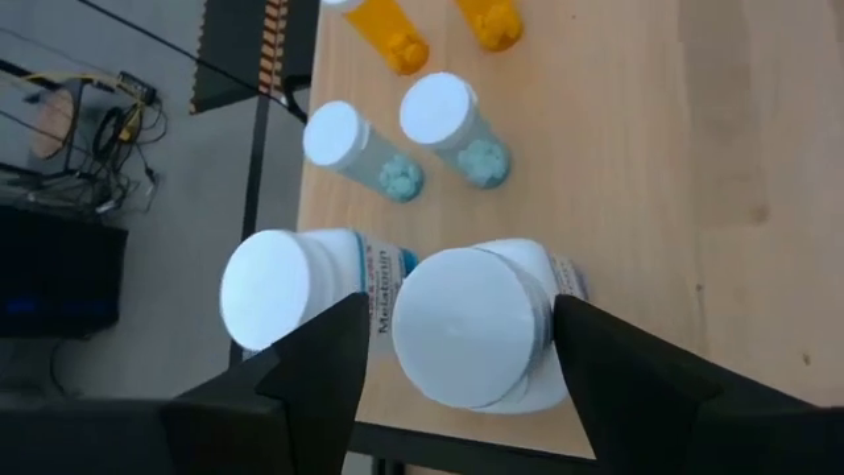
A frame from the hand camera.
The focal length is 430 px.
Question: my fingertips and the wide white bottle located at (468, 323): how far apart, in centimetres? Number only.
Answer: 1.0

